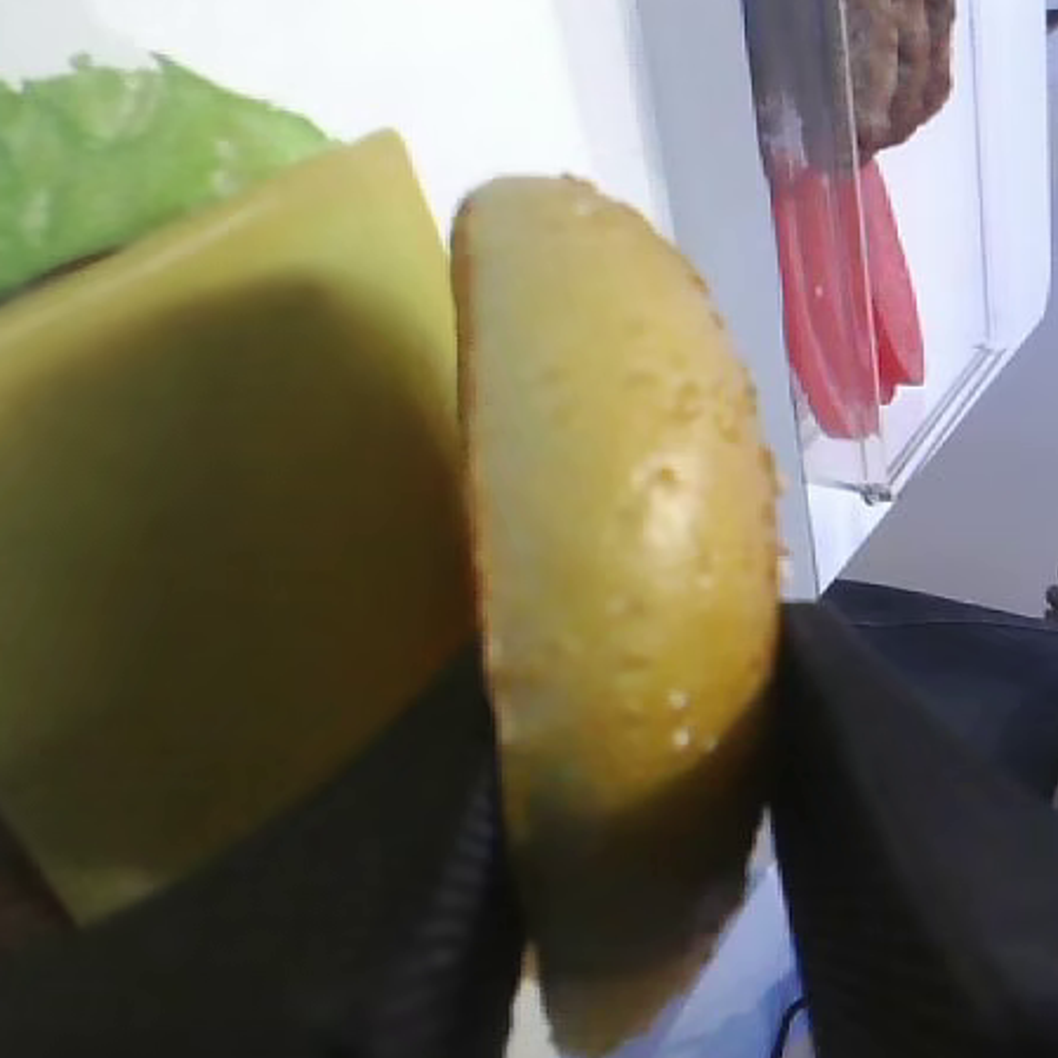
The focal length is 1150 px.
Q: For an observer way out past the lettuce and the top bun, facing the camera, which would be the foreground object, the top bun or the lettuce? Return JSON.
A: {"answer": "the lettuce"}
Q: Splitting the image down the middle, would the left piece hold less or more of the cheese than the right piece? Return JSON.
A: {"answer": "more"}
Q: Scanning the photo from its left edge to its right, does the centre come before or after the cheese? Return JSON.
A: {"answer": "after"}
Q: Which way would a fan aimed from the top bun at the lettuce push the air, right or left as seen by the camera? Return JSON.
A: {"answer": "left"}
Q: A scanner reads this picture one horizontal line at a time, beginning with the bottom line. Which of the lettuce or the top bun does it reach first? Return JSON.
A: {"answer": "the top bun"}
Q: Working leftmost-first in the camera view, which should be grasped before the other, the lettuce or the top bun? Return JSON.
A: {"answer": "the lettuce"}
